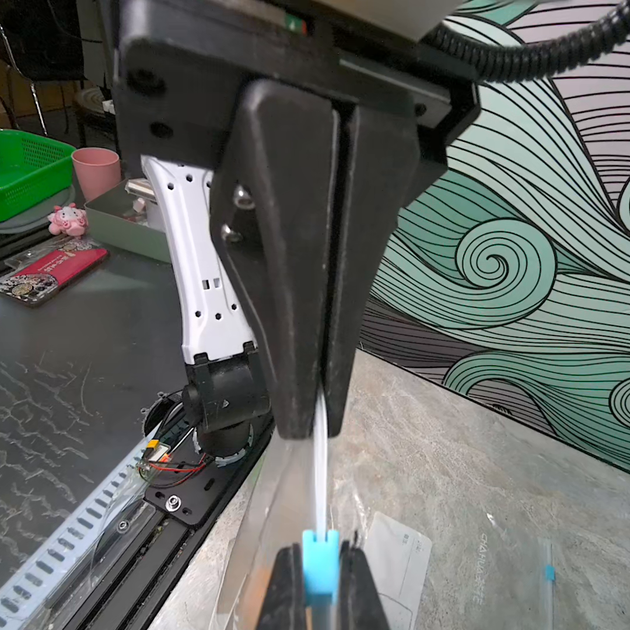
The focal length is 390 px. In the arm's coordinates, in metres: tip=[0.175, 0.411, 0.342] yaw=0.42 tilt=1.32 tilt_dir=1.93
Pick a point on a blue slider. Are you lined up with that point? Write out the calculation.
Blue slider: pixel (318, 566)
Going straight down, the gripper lands at: (331, 571)
Error right in the image ≈ -0.005 m
Error up in the image ≈ -0.001 m
Image right, in the arm's axes = (cos(yaw), sin(yaw)) = (cos(0.42), sin(0.42)) = (0.913, 0.408)
Image up, in the arm's axes = (-sin(yaw), cos(yaw)) = (-0.408, 0.913)
Move = error right × image right + error up × image up = -0.005 × (0.913, 0.408) + (-0.001) × (-0.408, 0.913) = (-0.004, -0.003) m
New position = tip + move = (0.175, 0.411) + (-0.004, -0.003) = (0.171, 0.408) m
Distance to move = √((-0.004)² + (-0.003)²) = 0.005 m
Lined up (within 0.02 m)? 0.005 < 0.02, so yes
